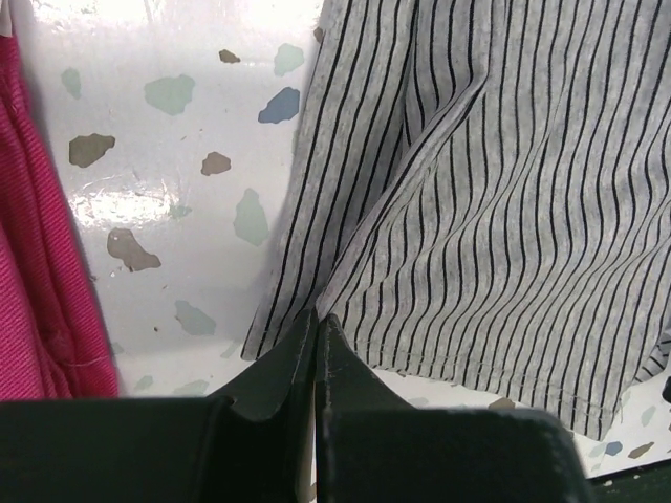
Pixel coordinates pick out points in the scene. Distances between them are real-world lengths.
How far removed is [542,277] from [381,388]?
130mm

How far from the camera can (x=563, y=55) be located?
0.149 metres

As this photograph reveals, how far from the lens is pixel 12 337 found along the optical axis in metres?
0.124

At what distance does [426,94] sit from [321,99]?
0.122 ft

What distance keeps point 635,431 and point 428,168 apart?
244mm

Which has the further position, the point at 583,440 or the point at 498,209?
the point at 583,440

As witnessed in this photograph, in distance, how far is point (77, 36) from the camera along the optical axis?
11.6cm

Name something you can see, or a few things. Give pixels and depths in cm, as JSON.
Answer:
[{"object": "cloth", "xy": [493, 210], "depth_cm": 16.4}]

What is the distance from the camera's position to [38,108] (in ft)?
0.395

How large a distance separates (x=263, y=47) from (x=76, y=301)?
10.9cm

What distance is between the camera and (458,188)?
155mm

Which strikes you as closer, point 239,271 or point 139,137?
point 139,137

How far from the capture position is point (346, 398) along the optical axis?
0.245ft

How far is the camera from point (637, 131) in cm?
16.5

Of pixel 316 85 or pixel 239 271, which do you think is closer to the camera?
pixel 316 85

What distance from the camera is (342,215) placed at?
15.4 cm

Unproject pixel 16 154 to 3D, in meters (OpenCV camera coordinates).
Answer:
(-0.095, -0.029, 0.118)

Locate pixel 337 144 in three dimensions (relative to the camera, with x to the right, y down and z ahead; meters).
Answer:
(-0.002, -0.039, 0.144)
